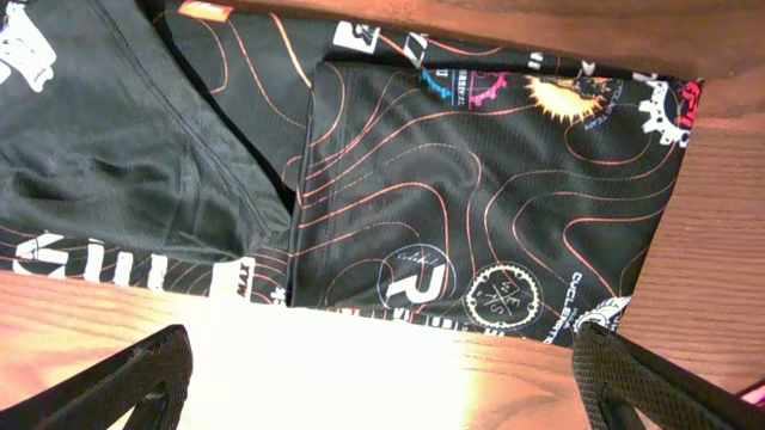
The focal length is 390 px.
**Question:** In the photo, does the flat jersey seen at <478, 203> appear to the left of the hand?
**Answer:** No

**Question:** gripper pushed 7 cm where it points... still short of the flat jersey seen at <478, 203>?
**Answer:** Yes

